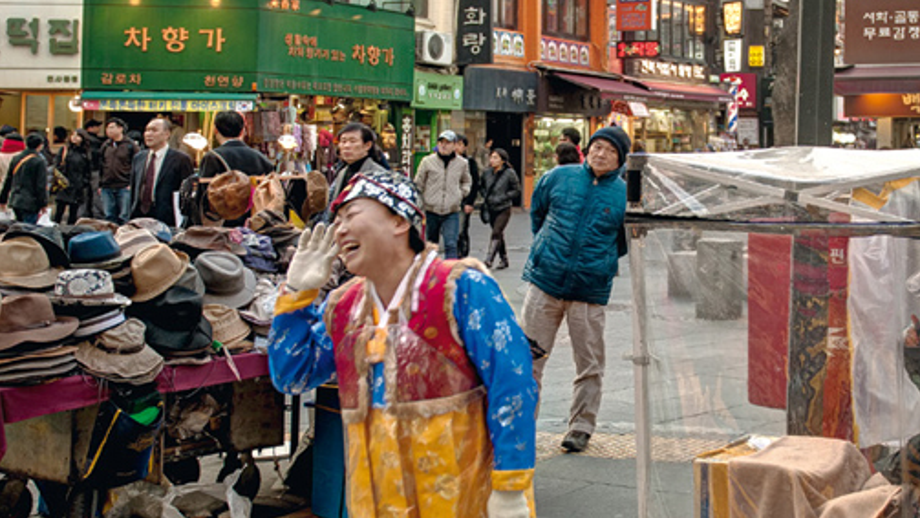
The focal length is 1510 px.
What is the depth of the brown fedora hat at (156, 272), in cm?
668.4
